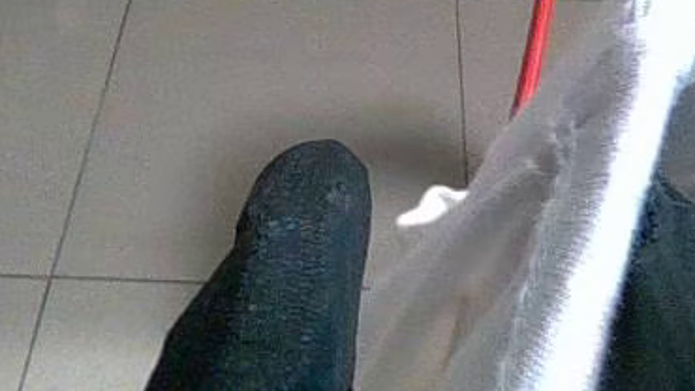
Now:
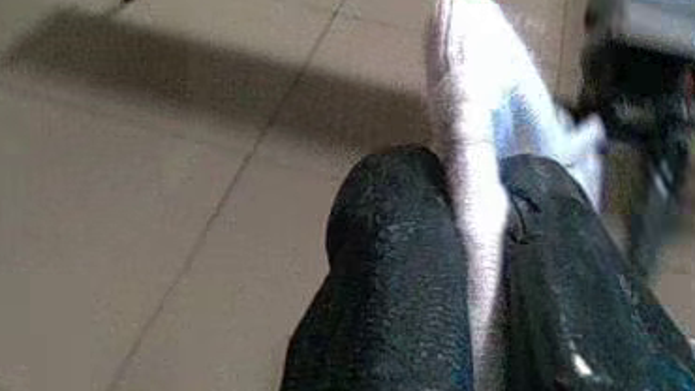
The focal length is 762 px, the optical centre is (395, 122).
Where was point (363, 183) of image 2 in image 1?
on the gripper
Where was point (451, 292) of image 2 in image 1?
on the gripper
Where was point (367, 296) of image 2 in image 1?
on the gripper
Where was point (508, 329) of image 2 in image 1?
on the gripper
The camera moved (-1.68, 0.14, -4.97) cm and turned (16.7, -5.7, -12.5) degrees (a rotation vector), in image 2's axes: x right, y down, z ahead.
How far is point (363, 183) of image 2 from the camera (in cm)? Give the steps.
In image 1: it moves with the camera, so can't triangulate
Depth ~ 8.3 cm
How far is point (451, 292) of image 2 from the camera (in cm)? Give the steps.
In image 1: it moves with the camera, so can't triangulate
Depth ~ 6.7 cm
